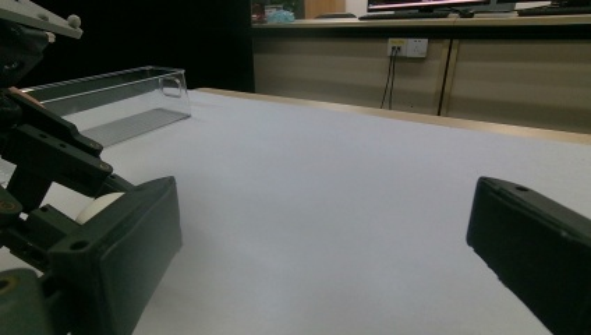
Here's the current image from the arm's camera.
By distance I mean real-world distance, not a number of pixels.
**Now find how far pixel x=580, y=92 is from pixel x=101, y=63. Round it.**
Approximately 68 in.

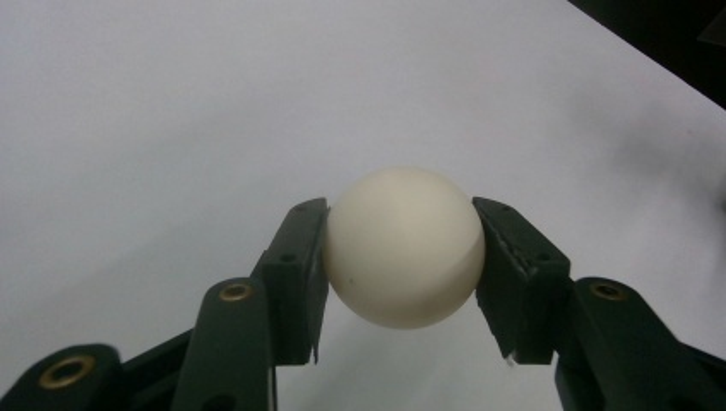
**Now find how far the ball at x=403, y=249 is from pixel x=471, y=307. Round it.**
Approximately 6 in.

